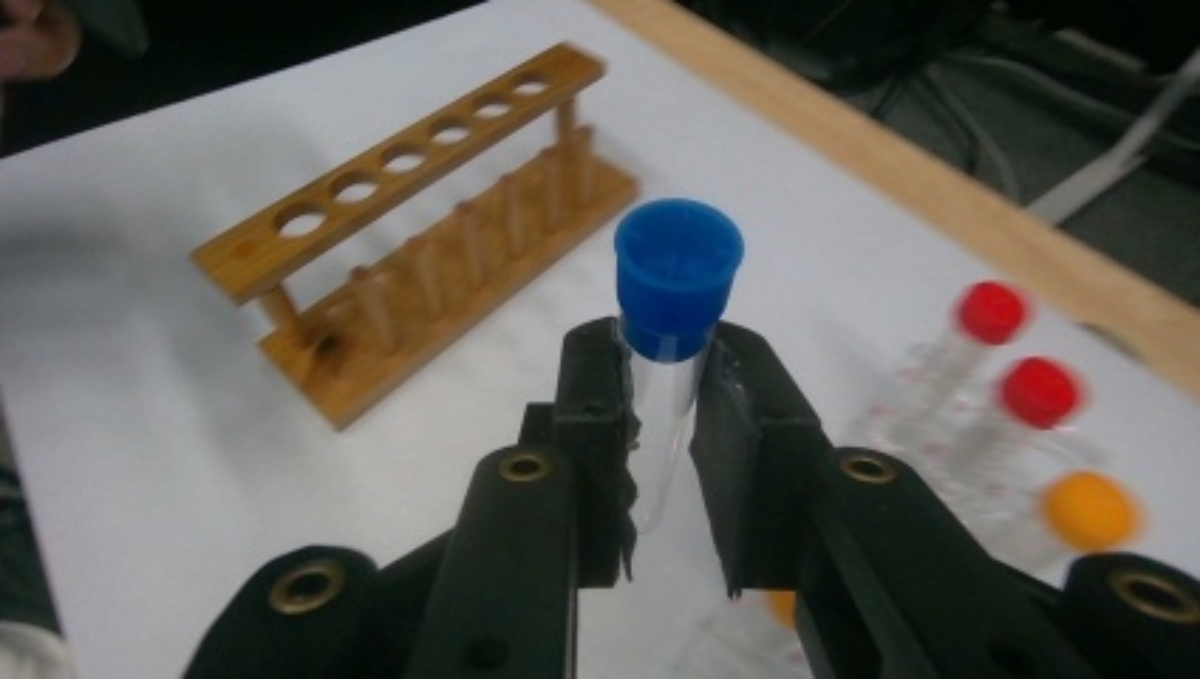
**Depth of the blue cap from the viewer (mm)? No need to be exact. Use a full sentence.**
The distance from the camera to the blue cap is 70 millimeters.

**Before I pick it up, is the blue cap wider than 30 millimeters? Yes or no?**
no

